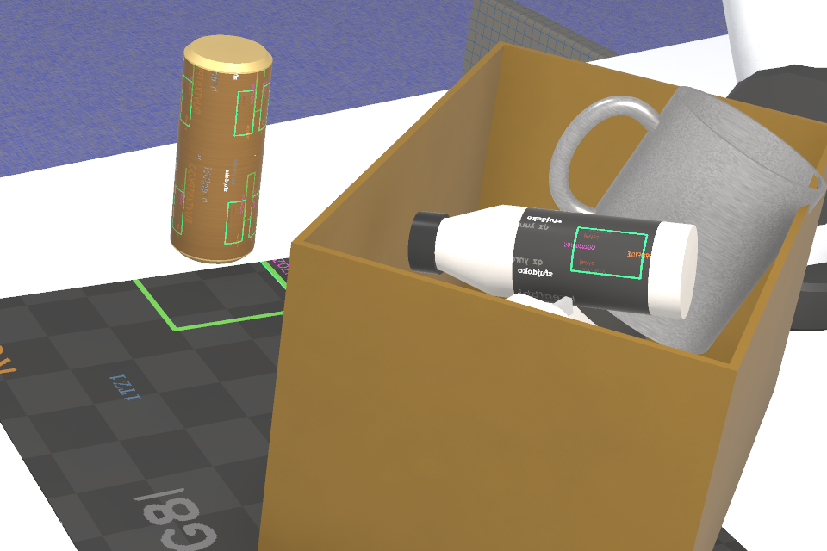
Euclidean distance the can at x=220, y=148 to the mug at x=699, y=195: 326 millimeters
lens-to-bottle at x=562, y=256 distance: 848 millimeters
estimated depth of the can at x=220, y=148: 1087 millimeters
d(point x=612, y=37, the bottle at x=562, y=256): 2819 millimeters
